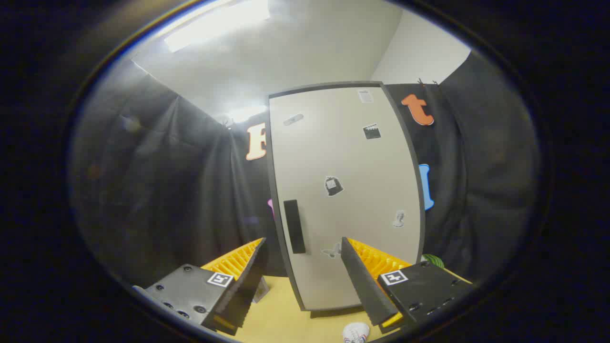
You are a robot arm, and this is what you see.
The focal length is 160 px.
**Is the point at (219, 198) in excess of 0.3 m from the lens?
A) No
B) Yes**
B) Yes

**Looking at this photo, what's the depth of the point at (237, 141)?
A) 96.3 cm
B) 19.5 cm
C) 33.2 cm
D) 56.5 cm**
A) 96.3 cm

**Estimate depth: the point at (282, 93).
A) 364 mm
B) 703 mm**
A) 364 mm

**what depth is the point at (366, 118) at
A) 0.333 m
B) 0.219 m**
A) 0.333 m

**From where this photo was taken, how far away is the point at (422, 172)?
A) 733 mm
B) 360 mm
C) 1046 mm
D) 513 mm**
A) 733 mm

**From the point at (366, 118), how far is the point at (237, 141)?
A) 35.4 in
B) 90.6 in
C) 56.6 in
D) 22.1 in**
A) 35.4 in

